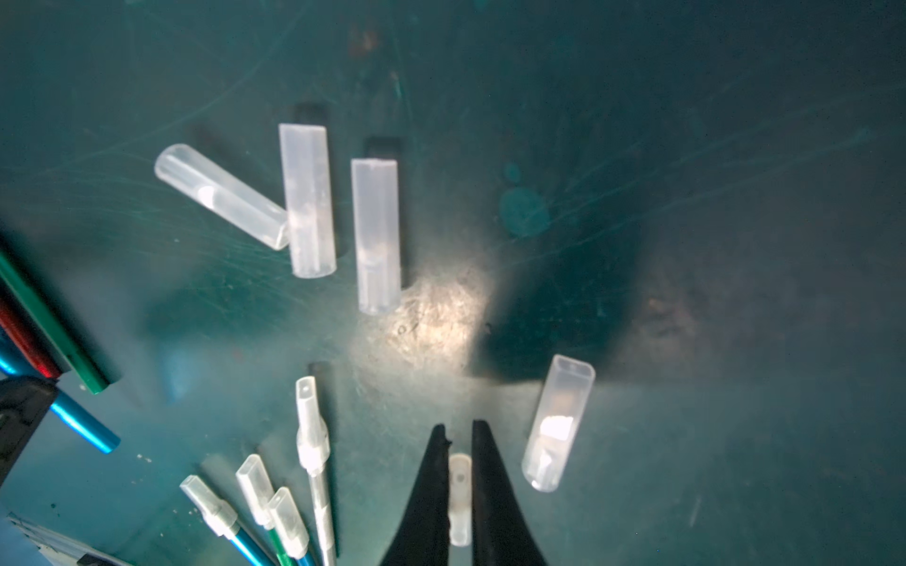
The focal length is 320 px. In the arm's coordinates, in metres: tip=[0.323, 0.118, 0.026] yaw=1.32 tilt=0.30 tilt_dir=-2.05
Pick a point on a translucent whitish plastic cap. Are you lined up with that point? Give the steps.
Translucent whitish plastic cap: pixel (460, 489)
Going straight down, the gripper lands at: (469, 403)
Offset right in the image ≈ 0.002 m
Offset up in the image ≈ -0.016 m
Image right, in the arm's axes = (cos(yaw), sin(yaw)) = (cos(1.32), sin(1.32)) = (0.248, 0.969)
Image up, in the arm's axes = (-sin(yaw), cos(yaw)) = (-0.969, 0.248)
Move = offset right × image right + offset up × image up = 0.002 × (0.248, 0.969) + (-0.016) × (-0.969, 0.248) = (0.016, -0.002) m
Target = tip + move = (0.323, 0.118) + (0.016, -0.002) = (0.339, 0.116) m
Distance to move = √(0.016² + (-0.002)²) = 0.016 m
Lined up (within 0.02 m)? 0.016 < 0.02, so yes
